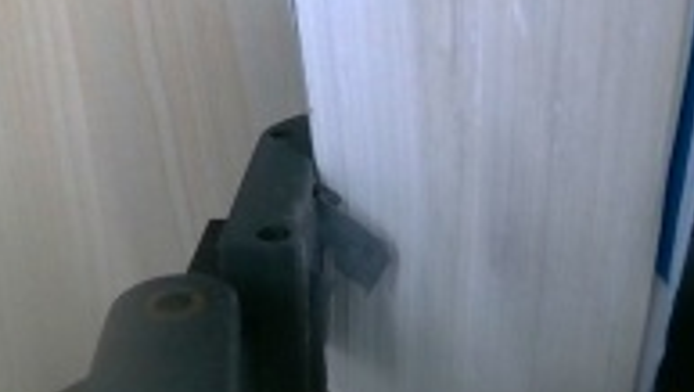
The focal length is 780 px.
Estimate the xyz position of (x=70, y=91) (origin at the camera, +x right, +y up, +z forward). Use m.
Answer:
(-0.081, 0.031, 0.229)

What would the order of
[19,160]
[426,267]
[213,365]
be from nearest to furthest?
[213,365]
[426,267]
[19,160]

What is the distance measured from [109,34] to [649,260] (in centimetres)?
19.2

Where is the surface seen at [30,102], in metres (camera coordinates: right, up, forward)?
(-0.092, 0.027, 0.228)

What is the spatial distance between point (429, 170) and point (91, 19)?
7.00 inches

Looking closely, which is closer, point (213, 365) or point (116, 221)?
point (213, 365)

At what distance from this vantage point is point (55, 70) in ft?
0.751

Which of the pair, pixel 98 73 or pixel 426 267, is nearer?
pixel 426 267

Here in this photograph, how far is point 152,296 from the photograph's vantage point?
7.4 cm

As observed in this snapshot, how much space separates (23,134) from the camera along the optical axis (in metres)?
0.228

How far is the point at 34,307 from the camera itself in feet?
0.753

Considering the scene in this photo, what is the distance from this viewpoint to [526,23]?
0.230ft

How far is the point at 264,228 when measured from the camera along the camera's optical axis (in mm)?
81

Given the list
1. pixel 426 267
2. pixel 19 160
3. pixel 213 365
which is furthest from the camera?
pixel 19 160

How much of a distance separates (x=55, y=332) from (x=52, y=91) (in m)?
0.069

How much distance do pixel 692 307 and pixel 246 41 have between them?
6.98 inches

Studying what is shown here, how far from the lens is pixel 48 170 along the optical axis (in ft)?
0.752

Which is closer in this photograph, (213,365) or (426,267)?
(213,365)

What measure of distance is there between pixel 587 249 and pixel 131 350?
0.143 ft

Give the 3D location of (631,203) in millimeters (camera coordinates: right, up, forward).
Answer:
(27, -1, 74)

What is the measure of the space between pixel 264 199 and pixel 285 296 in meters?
0.013

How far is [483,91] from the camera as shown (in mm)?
75

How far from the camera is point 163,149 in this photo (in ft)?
0.762
